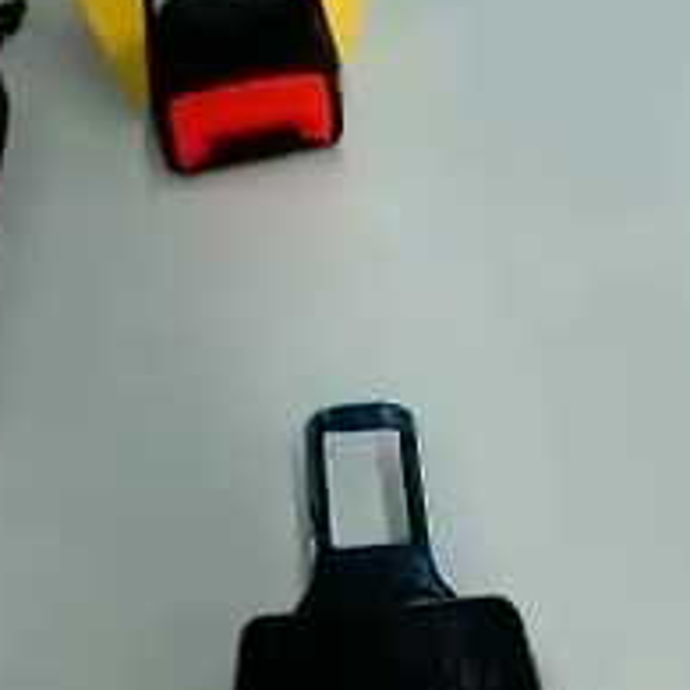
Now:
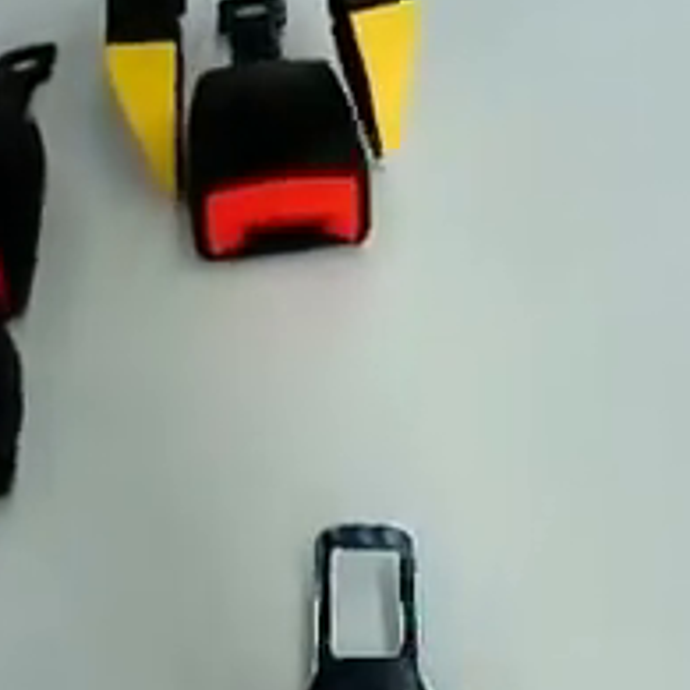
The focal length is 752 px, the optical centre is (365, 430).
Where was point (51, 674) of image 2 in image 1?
[4, 605]
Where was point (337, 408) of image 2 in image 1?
[309, 314]
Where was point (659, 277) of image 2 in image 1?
[656, 176]
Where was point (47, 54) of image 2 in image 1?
[17, 9]
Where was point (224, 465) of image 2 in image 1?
[188, 378]
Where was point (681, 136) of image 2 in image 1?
[673, 44]
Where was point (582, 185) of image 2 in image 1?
[569, 90]
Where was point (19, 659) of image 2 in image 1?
out of view
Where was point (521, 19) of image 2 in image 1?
out of view
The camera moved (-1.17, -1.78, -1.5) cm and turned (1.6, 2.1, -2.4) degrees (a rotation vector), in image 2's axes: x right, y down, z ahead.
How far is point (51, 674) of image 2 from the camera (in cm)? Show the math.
In image 1: (4, 605)
Lens distortion: too large to triangulate
Depth: about 15.5 cm
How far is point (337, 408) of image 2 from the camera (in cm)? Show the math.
In image 1: (309, 314)
Lens distortion: small
With the camera's turn undone = (309, 314) rotated by (-1.6, -2.1, 2.4) degrees = (286, 332)
Disparity in y = 332 - 408 = -76 px
Pixels from centre = 332 - 430 = -98 px
Depth = (focal length * move down - pixels from centre * move ahead) / disparity = (752 * (-1.78) - (-98) * (-1.5)) / (-76) = (-1338.56 - 147) / (-76) = -1485.56 / (-76) = 19.5 cm
